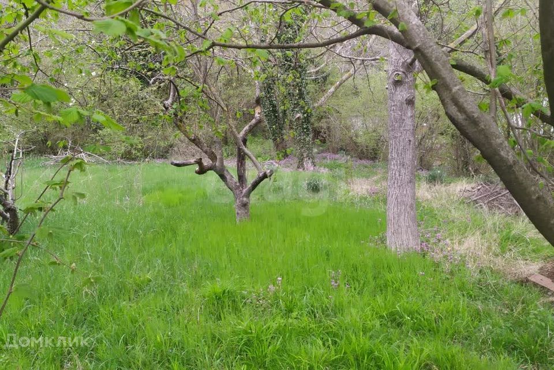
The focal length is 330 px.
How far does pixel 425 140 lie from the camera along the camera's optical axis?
15.2 m

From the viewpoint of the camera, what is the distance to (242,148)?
5891 mm

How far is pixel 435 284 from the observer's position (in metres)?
3.59

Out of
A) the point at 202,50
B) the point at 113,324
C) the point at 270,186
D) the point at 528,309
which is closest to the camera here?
the point at 202,50

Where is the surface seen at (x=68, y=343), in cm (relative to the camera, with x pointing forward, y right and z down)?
(253, -158, 120)

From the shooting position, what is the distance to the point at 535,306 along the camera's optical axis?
3295 millimetres

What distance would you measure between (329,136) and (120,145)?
1407 centimetres

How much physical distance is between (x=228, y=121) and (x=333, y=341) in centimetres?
381

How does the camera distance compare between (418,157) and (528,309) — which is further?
(418,157)

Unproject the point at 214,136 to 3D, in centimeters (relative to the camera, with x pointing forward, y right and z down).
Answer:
(625, -118, -92)

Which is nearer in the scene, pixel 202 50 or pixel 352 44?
pixel 202 50

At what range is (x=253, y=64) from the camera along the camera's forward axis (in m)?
3.47

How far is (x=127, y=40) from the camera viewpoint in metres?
4.22

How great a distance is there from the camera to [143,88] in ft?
29.4

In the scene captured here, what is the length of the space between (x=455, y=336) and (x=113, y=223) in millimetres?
5199

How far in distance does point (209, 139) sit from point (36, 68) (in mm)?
14293

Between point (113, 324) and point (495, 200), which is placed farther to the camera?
point (495, 200)

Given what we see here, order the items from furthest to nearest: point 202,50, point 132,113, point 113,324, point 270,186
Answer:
point 270,186 → point 132,113 → point 113,324 → point 202,50

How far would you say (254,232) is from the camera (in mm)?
5156

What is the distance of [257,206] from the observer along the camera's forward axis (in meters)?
7.60

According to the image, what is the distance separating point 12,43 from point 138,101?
4.90m

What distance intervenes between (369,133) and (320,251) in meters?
14.8

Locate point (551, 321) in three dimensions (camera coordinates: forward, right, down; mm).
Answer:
(2912, 2401, 1194)
